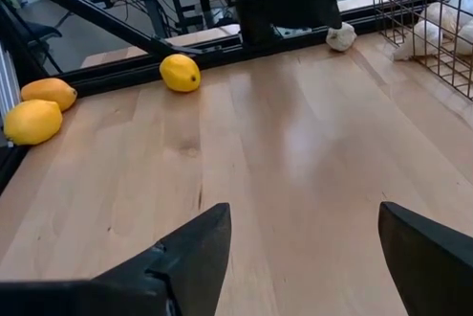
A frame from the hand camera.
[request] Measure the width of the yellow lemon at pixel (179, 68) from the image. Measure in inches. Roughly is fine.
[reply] I'd say 2 inches.
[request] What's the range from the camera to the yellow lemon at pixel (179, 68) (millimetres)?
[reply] 442 millimetres or so.
